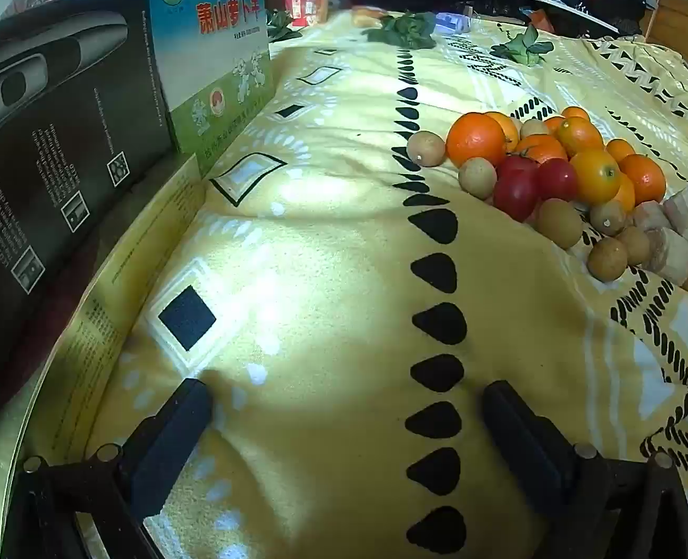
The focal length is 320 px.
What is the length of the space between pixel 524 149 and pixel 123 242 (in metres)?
0.226

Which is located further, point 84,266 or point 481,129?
point 481,129

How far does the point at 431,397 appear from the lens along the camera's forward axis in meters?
0.088

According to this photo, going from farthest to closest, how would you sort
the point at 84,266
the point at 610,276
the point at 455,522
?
the point at 610,276
the point at 84,266
the point at 455,522

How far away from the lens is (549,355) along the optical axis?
9.2 cm

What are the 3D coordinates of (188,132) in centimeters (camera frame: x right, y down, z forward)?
(-9.1, -8.6, 15.9)

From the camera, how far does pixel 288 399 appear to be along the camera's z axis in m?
0.091

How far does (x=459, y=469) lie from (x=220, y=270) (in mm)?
106

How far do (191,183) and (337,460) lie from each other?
144 millimetres

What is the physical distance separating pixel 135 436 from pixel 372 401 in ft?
0.220

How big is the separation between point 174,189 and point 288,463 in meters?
0.126

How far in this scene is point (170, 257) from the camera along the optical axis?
130mm

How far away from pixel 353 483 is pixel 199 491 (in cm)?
4.4

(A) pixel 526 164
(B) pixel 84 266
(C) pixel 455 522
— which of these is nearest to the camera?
(C) pixel 455 522

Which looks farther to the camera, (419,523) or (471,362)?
(471,362)

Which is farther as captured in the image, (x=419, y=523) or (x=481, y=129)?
(x=481, y=129)

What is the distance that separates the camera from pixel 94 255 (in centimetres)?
9.5

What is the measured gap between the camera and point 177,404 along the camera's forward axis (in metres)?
0.077

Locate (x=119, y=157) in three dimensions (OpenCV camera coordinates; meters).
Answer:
(-0.097, -0.054, 0.108)

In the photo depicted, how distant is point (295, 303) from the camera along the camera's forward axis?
10.8cm

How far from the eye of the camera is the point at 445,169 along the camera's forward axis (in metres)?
0.183

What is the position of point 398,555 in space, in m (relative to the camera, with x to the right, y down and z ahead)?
(0.014, 0.070, 0.059)

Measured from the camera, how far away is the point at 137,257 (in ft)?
0.367
